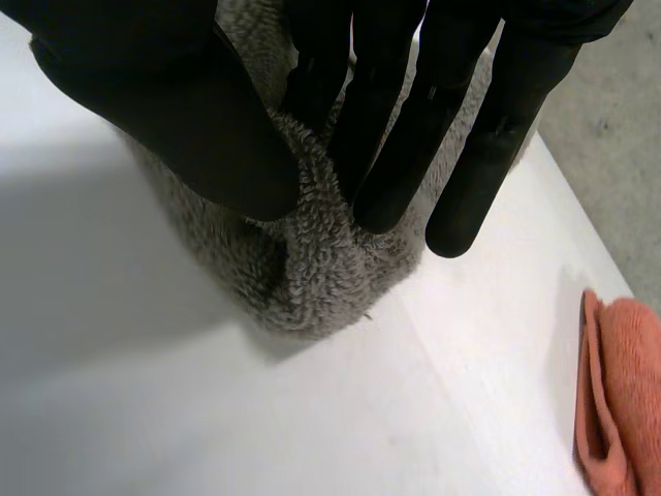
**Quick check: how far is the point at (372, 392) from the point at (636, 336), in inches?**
10.7 inches

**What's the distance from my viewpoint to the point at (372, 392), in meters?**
0.169 meters

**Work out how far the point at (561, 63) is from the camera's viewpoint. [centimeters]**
10.0 centimeters

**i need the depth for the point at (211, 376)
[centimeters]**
12.8 centimeters

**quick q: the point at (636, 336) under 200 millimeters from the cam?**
no

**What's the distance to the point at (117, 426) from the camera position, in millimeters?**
107 millimeters

